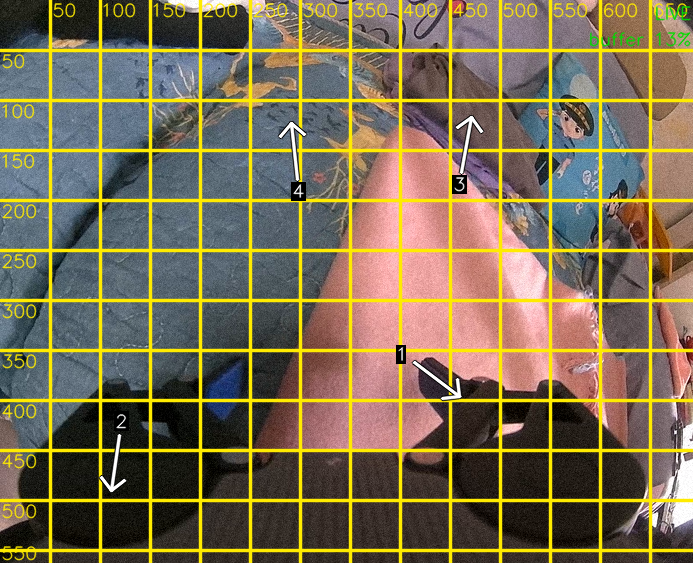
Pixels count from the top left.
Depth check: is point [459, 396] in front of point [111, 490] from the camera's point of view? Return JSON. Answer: {"value": false}
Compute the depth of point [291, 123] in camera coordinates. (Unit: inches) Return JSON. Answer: {"value_in": 10.1}
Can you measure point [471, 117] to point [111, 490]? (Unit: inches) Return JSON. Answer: {"value_in": 16.3}
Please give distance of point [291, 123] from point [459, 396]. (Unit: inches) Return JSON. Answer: {"value_in": 10.0}
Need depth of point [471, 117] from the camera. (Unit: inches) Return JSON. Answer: {"value_in": 12.4}
